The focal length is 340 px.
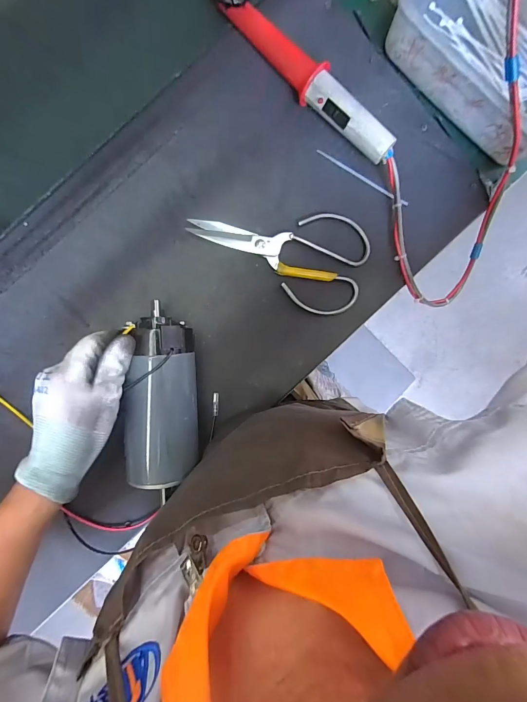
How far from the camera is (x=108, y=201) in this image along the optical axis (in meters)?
0.385

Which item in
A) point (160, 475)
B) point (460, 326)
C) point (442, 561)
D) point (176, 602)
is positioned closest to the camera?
point (442, 561)

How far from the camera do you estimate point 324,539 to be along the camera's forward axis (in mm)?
210

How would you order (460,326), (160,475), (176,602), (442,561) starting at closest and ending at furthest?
(442,561) → (176,602) → (160,475) → (460,326)

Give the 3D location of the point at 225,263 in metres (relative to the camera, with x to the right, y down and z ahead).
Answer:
(-0.043, -0.101, 0.393)

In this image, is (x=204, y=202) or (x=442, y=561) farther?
(x=204, y=202)

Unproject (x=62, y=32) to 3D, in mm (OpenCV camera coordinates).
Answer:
(-218, -345, 370)

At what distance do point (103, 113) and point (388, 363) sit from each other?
109.1 centimetres

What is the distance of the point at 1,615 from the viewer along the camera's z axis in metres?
0.278

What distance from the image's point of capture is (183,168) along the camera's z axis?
1.275 feet

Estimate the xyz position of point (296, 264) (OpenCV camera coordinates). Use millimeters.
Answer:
(38, -101, 399)

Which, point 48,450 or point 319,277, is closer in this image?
point 48,450

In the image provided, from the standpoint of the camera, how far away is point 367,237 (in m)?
0.400

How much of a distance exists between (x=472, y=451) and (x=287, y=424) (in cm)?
12.6

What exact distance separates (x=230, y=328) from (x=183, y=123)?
0.237 meters

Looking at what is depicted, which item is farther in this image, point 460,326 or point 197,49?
point 460,326

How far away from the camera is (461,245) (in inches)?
46.77

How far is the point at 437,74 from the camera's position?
1.203 feet

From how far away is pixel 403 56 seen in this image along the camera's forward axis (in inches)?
14.84

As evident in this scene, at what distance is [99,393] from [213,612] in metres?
0.192

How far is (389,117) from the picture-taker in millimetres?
402

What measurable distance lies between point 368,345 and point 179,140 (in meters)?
0.955

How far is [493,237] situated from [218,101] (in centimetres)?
114.8
